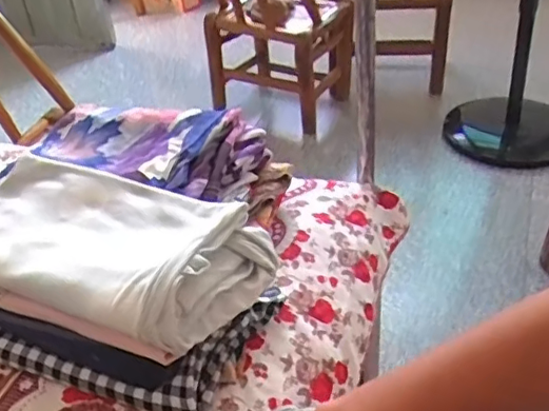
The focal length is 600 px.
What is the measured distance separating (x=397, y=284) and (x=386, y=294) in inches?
1.74

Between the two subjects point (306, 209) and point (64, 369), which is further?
point (306, 209)

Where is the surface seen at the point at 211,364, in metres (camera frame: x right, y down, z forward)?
(-0.050, 0.124, 0.465)

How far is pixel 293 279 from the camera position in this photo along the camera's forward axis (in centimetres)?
57.5

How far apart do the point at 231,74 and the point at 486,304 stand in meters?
0.94

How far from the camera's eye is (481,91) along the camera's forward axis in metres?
2.08

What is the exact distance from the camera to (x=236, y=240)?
48.5 centimetres

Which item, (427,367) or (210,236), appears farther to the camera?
(210,236)

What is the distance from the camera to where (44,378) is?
0.49 m

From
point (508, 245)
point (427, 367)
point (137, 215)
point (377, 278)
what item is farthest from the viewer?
point (508, 245)

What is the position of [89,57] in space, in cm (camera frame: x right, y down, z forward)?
(-69.6, -55.5, 226.3)

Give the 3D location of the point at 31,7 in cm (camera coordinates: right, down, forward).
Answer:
(-87.6, -71.0, 217.1)

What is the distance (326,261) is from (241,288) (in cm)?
14.7

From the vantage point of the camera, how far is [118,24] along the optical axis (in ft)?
7.92

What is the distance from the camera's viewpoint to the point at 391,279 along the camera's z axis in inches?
48.78

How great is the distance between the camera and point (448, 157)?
153.2cm

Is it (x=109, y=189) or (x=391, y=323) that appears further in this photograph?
(x=391, y=323)

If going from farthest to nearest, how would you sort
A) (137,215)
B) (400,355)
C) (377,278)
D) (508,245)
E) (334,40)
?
(334,40) → (508,245) → (400,355) → (377,278) → (137,215)

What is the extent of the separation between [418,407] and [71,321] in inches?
10.40

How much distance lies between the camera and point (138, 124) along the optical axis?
666 millimetres

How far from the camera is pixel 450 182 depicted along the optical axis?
1458 millimetres

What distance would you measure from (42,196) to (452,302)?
0.92 m

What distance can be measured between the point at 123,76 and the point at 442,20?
1.04 metres
